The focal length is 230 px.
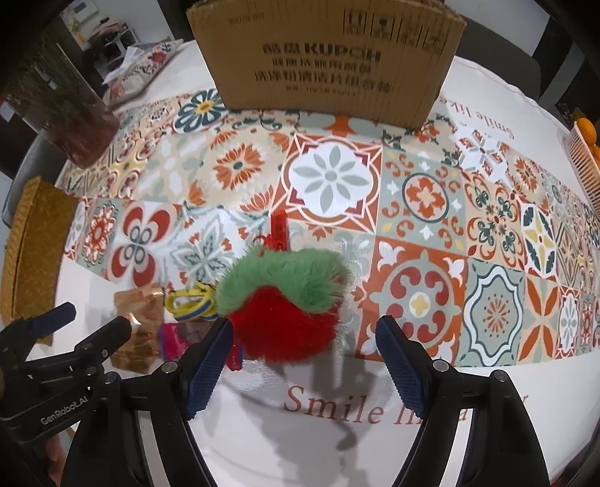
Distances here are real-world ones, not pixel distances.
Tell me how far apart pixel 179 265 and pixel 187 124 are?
0.19 m

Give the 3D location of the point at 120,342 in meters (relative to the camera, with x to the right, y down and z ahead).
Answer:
(-0.123, 0.057, 0.111)

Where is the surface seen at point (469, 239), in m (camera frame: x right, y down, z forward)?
(0.157, -0.017, 0.178)

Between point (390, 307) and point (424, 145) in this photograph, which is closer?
point (390, 307)

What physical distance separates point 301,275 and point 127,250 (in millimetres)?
208

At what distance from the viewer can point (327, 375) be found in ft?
0.53

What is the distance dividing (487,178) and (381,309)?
0.20m

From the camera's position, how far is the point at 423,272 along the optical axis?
0.573 feet

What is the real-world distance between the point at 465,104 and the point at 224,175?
13.96 inches

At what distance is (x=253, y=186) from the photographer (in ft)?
0.66

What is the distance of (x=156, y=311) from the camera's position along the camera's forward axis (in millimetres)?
173

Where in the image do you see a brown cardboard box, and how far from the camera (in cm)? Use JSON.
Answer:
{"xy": [326, 60], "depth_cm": 14.7}

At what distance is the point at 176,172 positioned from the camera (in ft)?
0.71

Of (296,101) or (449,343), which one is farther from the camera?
(296,101)

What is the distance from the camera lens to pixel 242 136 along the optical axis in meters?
0.22

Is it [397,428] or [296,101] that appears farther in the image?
[296,101]

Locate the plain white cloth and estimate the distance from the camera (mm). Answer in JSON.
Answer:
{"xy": [338, 442], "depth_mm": 145}

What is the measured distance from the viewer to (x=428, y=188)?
0.19 metres

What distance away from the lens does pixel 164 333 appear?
163 millimetres
